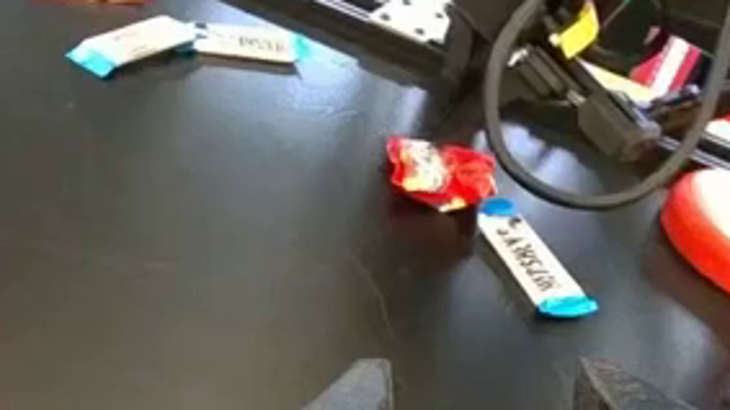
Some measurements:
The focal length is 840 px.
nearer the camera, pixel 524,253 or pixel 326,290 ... Pixel 326,290
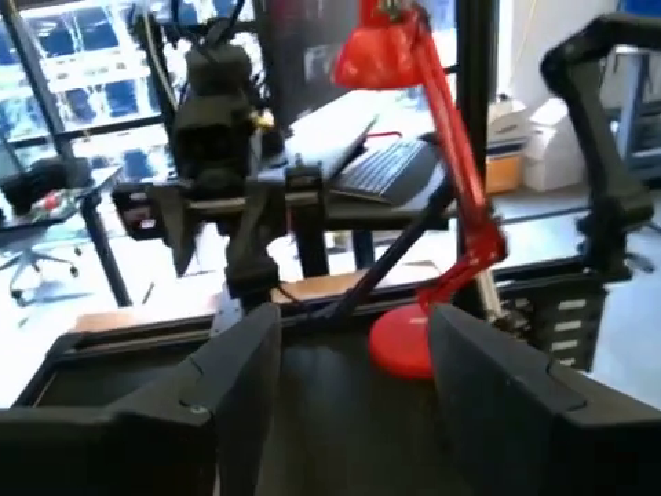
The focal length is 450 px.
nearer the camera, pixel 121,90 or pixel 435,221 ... Pixel 435,221
